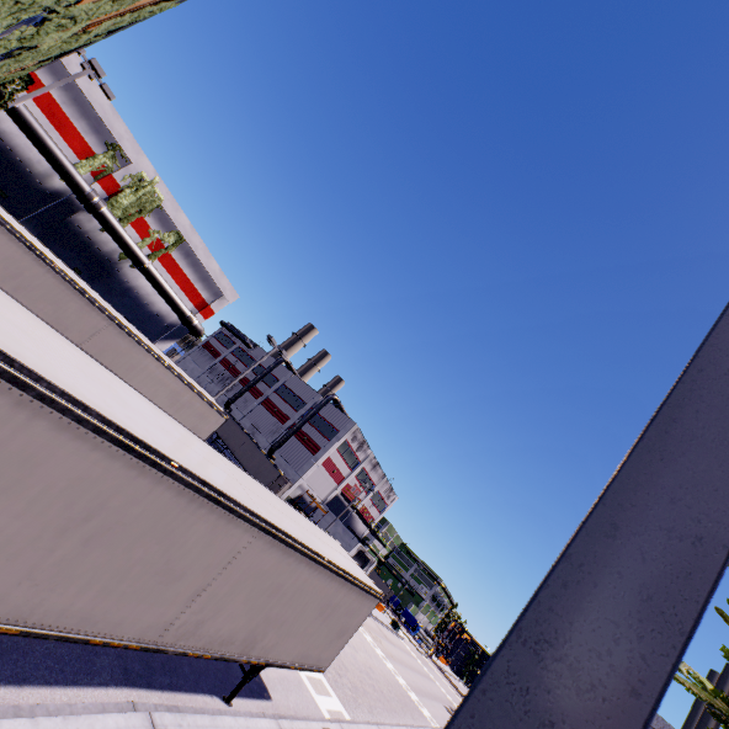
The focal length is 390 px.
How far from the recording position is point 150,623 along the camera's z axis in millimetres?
6956

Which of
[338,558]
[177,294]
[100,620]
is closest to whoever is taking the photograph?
[100,620]

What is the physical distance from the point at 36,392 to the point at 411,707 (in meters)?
35.6

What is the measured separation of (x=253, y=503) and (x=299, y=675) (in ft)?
38.3

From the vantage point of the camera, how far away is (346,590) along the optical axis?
37.3 feet

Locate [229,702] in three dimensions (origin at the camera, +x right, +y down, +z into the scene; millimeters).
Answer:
(-3310, 8296, 10008)

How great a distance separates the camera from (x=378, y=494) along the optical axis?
220ft

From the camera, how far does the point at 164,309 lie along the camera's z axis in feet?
101

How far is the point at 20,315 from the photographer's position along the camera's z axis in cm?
561

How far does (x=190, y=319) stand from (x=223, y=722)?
26796mm

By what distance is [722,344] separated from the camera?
0.80 metres

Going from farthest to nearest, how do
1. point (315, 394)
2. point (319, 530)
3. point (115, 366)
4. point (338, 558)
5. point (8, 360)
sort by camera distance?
point (315, 394) > point (115, 366) > point (319, 530) > point (338, 558) > point (8, 360)

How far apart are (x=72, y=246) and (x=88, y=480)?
88.0ft

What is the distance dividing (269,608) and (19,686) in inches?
170

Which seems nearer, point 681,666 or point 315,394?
point 681,666

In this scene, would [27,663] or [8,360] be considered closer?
[8,360]

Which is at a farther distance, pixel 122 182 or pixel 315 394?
pixel 315 394

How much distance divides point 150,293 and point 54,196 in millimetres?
7990

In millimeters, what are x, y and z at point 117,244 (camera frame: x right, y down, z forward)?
(-16149, -7881, 25925)

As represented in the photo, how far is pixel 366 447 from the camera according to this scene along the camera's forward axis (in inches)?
2311

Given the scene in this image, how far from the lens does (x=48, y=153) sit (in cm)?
2181

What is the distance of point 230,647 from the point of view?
8.79 m

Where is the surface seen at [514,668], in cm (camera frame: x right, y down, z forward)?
(21, 43, 57)
